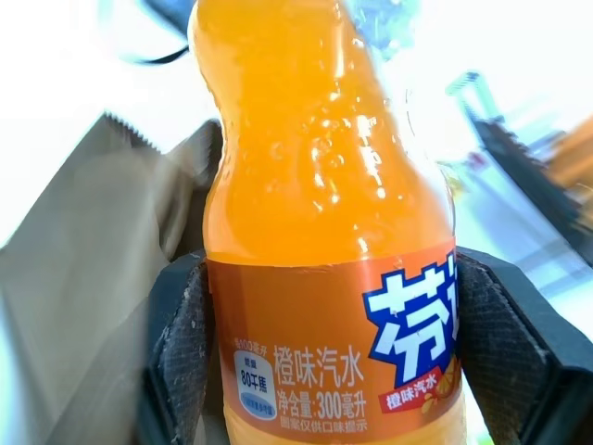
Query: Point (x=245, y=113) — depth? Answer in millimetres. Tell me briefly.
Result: Somewhere near 79 mm.
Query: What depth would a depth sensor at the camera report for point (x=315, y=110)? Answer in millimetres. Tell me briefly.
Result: Estimated at 74 mm.
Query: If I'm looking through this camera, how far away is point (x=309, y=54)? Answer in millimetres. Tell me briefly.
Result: Looks like 75 mm.
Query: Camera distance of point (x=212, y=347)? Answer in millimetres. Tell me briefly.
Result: Somewhere near 88 mm.
